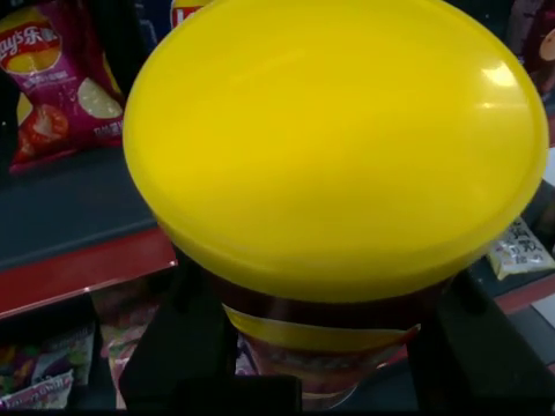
Along the camera's viewing axis, the surface at x=530, y=28 is 39.7 cm out.
The surface at x=147, y=246 is at a depth of 34.8 cm.
The surface at x=29, y=279 lies at roughly 33.7 cm from the camera.
